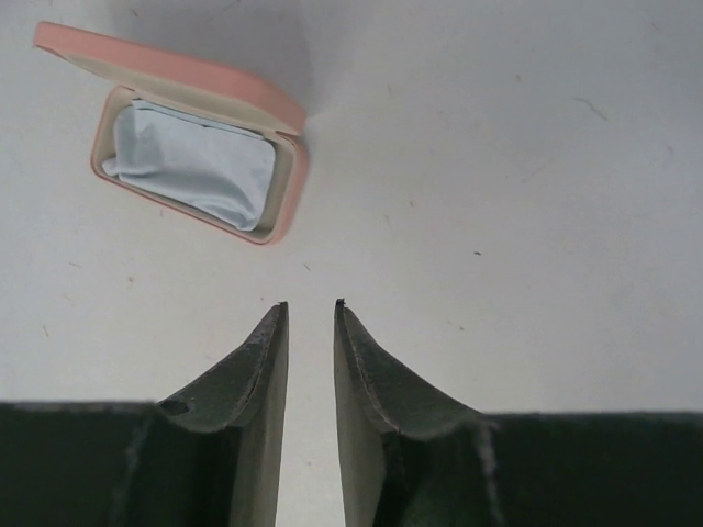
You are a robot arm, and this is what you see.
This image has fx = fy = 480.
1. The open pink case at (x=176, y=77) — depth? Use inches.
8.8 in.
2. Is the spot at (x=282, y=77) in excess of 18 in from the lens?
No.
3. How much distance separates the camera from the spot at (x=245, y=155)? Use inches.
11.5 in.
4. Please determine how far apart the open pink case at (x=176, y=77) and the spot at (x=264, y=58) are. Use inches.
3.7 in.
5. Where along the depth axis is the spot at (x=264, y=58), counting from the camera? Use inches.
11.9 in.
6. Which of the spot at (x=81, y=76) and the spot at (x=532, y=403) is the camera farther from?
The spot at (x=81, y=76).
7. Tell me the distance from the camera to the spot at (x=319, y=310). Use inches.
11.7 in.
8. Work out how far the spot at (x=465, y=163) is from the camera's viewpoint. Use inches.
10.5 in.
